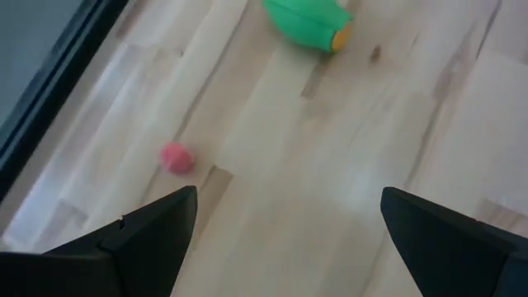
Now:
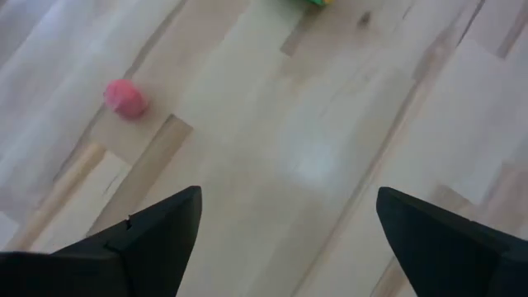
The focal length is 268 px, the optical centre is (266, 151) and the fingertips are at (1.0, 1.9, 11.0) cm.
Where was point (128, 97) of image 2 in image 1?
[177, 157]
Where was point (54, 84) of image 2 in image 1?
[121, 154]
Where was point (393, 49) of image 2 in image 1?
[408, 75]
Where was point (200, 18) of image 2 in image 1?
[231, 80]
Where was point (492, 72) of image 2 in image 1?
[521, 78]
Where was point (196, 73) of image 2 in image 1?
[232, 127]
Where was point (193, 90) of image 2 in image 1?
[230, 141]
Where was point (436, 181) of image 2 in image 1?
[481, 196]
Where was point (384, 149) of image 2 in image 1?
[417, 169]
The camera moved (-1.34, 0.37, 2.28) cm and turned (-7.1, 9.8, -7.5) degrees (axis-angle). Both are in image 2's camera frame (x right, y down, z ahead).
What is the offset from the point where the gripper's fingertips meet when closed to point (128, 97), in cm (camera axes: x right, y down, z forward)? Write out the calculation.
Match in image 1: (177, 157)
Lens distortion: small
Without the rotation = (177, 157) rotated by (7.1, -9.8, 7.5) degrees = (124, 107)
Parallax in y = 107 − 97 = 10 px
Pixels from centre = 107 − 151 = -44 px
Depth = (focal length × move down − pixels from centre × move ahead) / parallax = (268 × 0.37 − (-44) × 2.28) / 10 = (99.16 − (-100.32)) / 10 = 199.48 / 10 = 19.9 cm
Right of the camera = (x − centre x) × depth / focal length = (128 − 266) × 19.9 / 268 = -10.2 cm
Down from the camera = (y − centre y) × depth / focal length = (97 − 151) × 19.9 / 268 = -4.0 cm
Offset = (right, down, depth) − fingertips = (-10.2, -4.0, 19.9) − (1.0, 1.9, 11.0) = (-11.2, -5.9, 8.9) cm
Between the fingers? no
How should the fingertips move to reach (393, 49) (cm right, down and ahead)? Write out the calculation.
Match in image 1: (408, 75)
Lens distortion: small
Without the rotation = (408, 75) rotated by (7.1, -9.8, 7.5) degrees = (368, 61)
Parallax in x = 368 − 393 = -25 px
Pixels from centre = 368 − 266 = 102 px
Depth = (focal length × move right − pixels from centre × move ahead) / parallax = (268 × (-1.34) − 102 × 2.28) / (-25) = (-359.12 − 232.56) / (-25) = -591.68 / (-25) = 23.7 cm
Right of the camera = (x − centre x) × depth / focal length = (393 − 266) × 23.7 / 268 = 11.2 cm
Down from the camera = (y − centre y) × depth / focal length = (49 − 151) × 23.7 / 268 = -9.0 cm
Offset = (right, down, depth) − fingertips = (11.2, -9.0, 23.7) − (1.0, 1.9, 11.0) = (10.2, -10.9, 12.7) cm
Between the fingers? no
